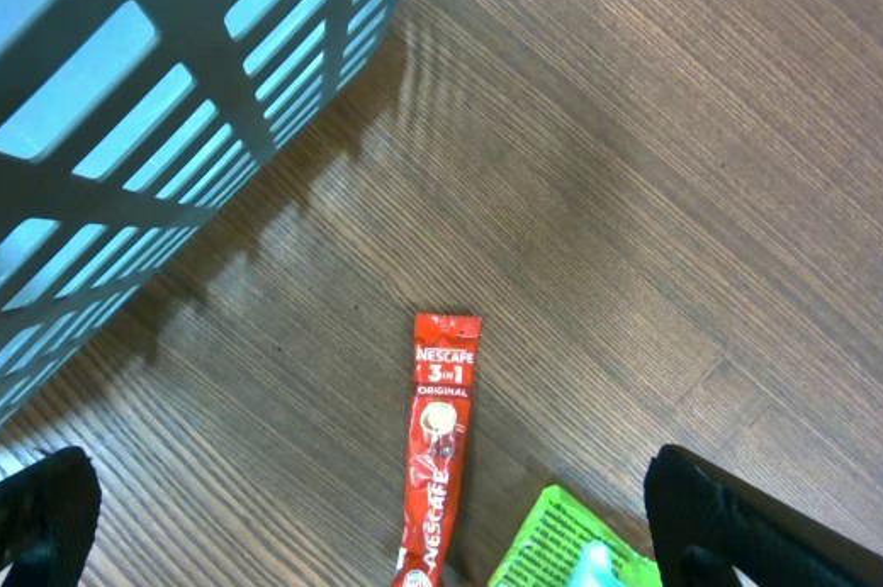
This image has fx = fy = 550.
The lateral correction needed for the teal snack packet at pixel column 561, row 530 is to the right.
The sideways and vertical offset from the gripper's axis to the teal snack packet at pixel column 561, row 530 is 9.7 cm right and 16.7 cm down.
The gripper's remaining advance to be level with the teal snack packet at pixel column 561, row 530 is 12.8 cm.
